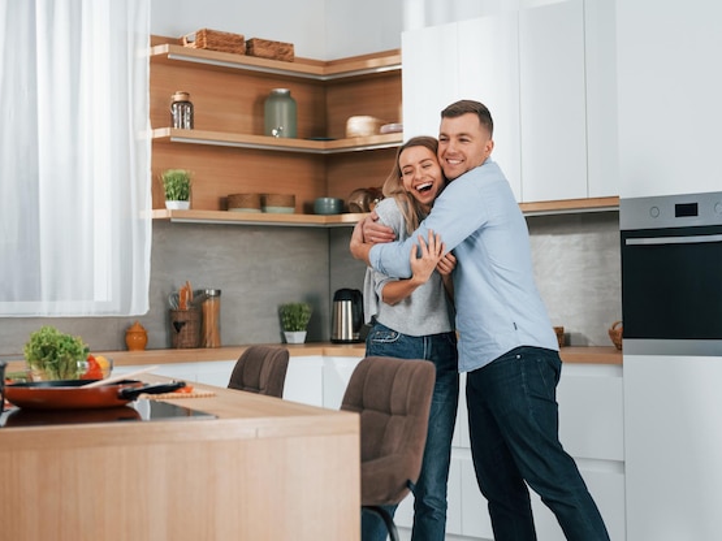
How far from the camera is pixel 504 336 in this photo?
11.0 ft

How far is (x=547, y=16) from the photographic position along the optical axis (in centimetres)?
479

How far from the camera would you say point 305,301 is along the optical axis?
600cm

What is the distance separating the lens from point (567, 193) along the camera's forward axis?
4756 mm

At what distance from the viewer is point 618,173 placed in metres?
4.49

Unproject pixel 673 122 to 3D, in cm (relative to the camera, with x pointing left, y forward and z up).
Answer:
(-110, 413, 52)

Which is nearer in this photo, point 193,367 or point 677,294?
point 677,294

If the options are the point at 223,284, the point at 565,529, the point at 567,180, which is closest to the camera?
the point at 565,529

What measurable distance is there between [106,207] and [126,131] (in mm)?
340

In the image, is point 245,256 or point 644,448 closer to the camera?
point 644,448

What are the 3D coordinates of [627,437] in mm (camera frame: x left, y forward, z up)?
(-959, 4232, -601)

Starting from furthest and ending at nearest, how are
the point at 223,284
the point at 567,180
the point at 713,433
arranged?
the point at 223,284, the point at 567,180, the point at 713,433

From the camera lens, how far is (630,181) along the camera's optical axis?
423 cm

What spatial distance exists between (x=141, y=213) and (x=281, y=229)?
98 centimetres

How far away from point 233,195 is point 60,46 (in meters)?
1.06

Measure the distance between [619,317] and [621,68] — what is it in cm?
123

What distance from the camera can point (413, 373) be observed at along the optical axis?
2765mm

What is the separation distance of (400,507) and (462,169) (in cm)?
207

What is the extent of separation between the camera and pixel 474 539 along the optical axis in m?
4.82

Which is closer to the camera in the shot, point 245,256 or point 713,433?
point 713,433

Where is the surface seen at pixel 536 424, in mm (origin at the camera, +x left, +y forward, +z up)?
(-496, 3327, -435)

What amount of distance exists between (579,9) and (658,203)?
3.23 feet

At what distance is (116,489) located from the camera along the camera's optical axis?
218 centimetres
